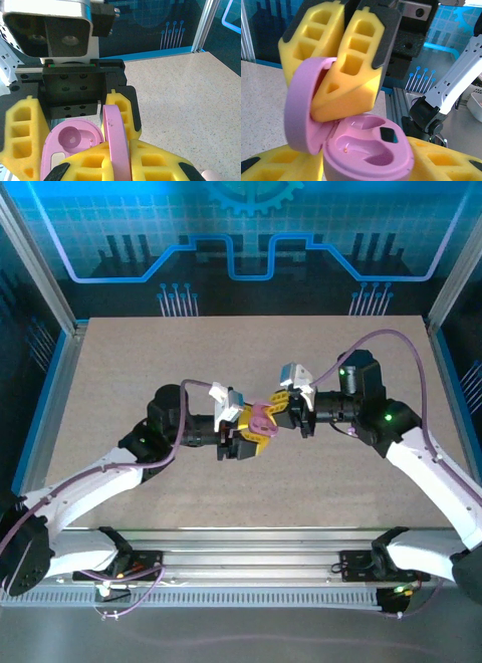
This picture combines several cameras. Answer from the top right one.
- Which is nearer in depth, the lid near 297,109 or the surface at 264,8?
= lid near 297,109
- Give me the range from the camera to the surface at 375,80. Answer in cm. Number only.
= 6.9
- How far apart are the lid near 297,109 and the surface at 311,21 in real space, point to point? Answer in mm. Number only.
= 55
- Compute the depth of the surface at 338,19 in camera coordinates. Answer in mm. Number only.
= 81
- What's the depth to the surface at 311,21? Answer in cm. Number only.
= 8.1
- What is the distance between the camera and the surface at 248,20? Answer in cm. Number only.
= 63.3
